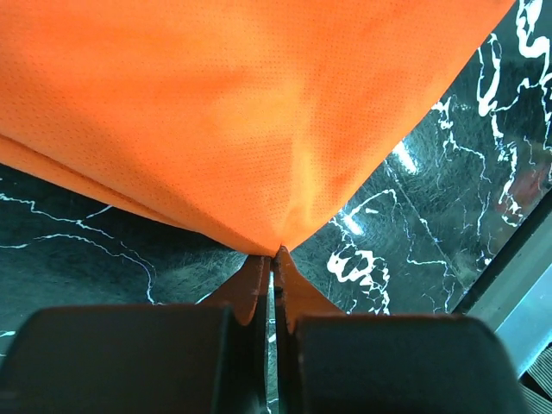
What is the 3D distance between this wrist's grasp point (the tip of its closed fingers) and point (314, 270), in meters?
0.044

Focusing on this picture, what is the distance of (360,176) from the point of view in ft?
0.483

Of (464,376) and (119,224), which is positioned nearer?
(464,376)

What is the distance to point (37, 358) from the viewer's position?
0.101 ft

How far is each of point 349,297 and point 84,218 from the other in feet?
0.530

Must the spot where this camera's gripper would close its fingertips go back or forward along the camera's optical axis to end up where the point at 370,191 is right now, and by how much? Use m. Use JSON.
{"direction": "forward", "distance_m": 0.030}

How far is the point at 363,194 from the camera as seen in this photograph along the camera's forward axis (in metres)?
0.177

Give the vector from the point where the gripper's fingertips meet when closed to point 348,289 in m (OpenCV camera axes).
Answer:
(0.047, 0.030, 0.061)

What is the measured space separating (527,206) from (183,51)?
337 mm

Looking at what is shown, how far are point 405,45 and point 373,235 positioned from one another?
0.105m

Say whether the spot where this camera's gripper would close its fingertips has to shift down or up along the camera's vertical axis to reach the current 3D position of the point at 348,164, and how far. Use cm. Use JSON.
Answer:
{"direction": "up", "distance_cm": 3.9}

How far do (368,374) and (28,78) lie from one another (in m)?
0.100

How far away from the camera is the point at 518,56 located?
196 mm

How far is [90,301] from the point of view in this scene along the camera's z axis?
123 millimetres

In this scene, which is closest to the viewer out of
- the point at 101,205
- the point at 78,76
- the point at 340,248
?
the point at 78,76

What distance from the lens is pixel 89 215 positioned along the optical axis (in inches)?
4.31

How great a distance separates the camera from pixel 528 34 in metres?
0.192

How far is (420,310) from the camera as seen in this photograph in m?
0.285

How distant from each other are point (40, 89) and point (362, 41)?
10.5 centimetres

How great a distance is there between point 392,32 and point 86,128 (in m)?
0.111

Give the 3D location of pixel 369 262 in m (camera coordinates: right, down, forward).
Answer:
(0.058, 0.033, 0.210)

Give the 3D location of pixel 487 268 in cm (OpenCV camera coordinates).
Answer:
(21.6, 6.0, 34.1)

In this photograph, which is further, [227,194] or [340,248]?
[340,248]

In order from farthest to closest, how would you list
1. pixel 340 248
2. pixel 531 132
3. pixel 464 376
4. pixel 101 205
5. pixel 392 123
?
pixel 531 132, pixel 340 248, pixel 392 123, pixel 101 205, pixel 464 376

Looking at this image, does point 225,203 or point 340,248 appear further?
point 340,248

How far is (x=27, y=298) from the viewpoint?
111 millimetres

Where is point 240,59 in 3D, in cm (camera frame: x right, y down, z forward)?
(-1.2, -4.8, 10.7)
